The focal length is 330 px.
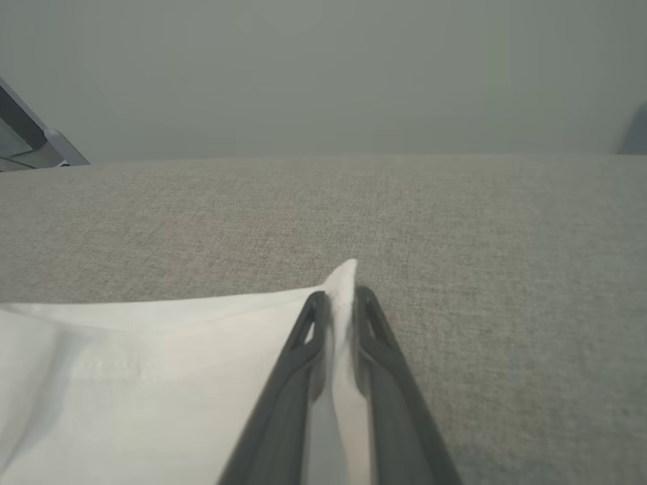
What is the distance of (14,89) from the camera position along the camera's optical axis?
20.69 inches

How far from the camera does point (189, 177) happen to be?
21.9 centimetres

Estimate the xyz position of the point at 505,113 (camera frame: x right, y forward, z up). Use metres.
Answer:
(0.211, 0.377, 0.150)

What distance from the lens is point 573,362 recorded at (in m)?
0.100

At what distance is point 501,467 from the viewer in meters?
0.087

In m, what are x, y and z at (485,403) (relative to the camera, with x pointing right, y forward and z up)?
(0.048, 0.097, -0.048)

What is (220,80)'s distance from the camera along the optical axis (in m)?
0.434

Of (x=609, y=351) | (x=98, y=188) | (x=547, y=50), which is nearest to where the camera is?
(x=609, y=351)

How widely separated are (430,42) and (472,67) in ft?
0.173

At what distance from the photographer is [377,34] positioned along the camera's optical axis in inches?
13.58

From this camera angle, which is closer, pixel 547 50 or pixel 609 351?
pixel 609 351

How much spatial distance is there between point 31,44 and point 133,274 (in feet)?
1.673

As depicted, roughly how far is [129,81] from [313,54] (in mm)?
276

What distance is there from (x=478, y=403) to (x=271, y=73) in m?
0.419

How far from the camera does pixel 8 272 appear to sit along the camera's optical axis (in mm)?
185

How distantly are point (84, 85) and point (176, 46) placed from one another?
0.188 meters

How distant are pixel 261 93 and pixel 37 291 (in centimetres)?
35.1

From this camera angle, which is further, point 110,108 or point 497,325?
point 110,108

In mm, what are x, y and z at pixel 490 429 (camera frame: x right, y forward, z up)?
(48, 93, -54)

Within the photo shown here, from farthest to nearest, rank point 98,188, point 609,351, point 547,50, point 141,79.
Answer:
point 141,79
point 547,50
point 98,188
point 609,351

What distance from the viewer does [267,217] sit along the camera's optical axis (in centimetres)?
17.5

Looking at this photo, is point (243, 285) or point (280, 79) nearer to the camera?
point (243, 285)

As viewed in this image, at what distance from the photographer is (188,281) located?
0.512ft
